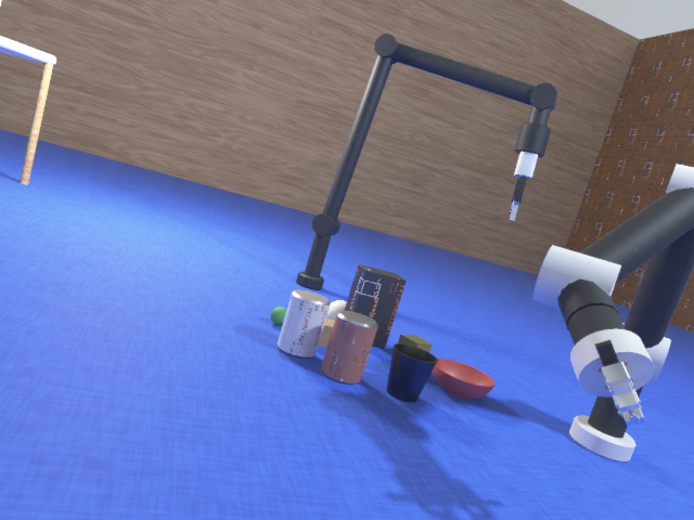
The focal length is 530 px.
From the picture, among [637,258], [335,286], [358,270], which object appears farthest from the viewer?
[335,286]

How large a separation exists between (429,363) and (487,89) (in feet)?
2.716

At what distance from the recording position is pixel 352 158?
1.511 meters

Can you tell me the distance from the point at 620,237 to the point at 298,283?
0.995 meters

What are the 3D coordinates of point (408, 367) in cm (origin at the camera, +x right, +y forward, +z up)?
(10.2, 88.0, -18.0)

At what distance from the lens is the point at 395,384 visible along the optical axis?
2.941 feet

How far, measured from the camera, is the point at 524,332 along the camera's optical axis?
1.901 metres

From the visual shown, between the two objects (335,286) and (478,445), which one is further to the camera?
(335,286)

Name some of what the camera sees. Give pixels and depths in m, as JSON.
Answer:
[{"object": "cup", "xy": [409, 372], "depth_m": 0.881}, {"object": "can", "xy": [304, 324], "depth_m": 0.940}, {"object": "box", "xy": [376, 298], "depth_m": 1.140}]

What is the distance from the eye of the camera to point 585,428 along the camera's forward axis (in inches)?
36.72

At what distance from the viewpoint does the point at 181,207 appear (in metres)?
2.499

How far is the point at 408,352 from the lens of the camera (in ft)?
3.113

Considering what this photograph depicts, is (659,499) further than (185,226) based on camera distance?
No

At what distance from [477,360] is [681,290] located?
55.2 cm

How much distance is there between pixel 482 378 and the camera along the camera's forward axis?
1.051m

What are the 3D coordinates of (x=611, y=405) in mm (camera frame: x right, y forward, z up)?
(463, 924, -256)

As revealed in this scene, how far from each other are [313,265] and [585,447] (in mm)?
873

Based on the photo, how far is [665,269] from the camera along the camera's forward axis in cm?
83.2
